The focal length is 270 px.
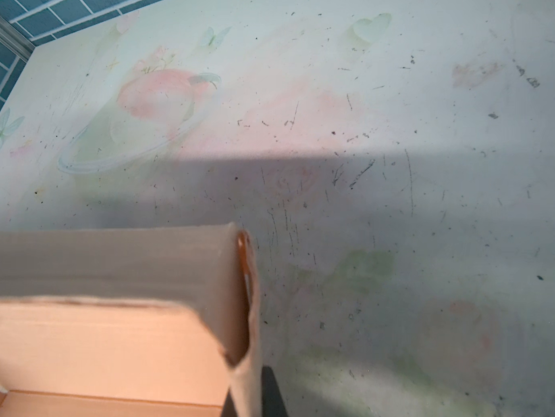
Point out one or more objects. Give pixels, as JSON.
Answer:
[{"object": "box", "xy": [90, 350]}]

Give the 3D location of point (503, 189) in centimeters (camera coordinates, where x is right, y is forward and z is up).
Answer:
(14.3, 19.2, 1.1)

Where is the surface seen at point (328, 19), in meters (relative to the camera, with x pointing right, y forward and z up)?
(0.051, 0.306, 0.184)

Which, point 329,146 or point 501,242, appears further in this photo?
point 329,146

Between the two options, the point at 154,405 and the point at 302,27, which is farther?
the point at 302,27

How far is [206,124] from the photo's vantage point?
306mm

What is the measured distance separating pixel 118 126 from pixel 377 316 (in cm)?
38.1

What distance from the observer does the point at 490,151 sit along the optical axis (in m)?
0.204

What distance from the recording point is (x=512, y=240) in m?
0.179

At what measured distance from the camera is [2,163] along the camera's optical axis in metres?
0.446

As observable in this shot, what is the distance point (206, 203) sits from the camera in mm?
263

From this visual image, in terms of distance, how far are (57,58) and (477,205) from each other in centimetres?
72.2

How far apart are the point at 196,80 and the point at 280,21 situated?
4.61 inches

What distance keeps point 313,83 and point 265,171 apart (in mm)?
96

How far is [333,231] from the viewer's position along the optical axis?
0.214m

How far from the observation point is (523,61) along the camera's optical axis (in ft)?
0.730

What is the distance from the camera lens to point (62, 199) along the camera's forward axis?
346 mm

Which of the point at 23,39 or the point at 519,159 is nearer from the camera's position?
the point at 519,159
